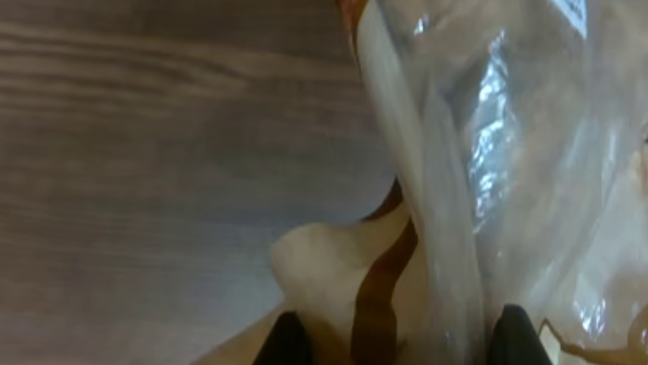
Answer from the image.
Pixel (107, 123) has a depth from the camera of 0.247 metres.
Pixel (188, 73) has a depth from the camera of 0.237 metres.
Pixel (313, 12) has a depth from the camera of 0.225 metres.
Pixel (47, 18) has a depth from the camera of 0.231 metres.
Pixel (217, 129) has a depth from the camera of 0.246 metres.
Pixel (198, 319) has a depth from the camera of 0.283 metres.
